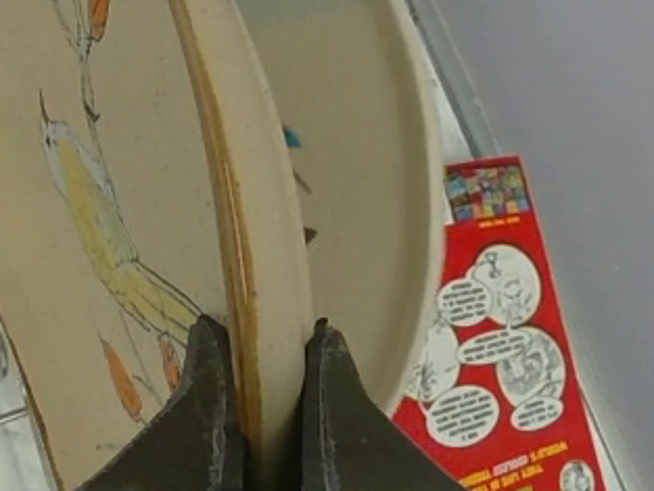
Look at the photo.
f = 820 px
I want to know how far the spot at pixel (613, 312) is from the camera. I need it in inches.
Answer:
21.0 in
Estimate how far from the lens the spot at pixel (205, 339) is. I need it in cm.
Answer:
13.0 cm
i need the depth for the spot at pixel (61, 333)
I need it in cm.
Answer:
22.5 cm
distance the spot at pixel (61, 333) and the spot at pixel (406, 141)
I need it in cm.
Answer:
11.1 cm
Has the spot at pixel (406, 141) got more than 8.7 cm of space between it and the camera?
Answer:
yes
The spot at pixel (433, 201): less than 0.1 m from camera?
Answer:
no
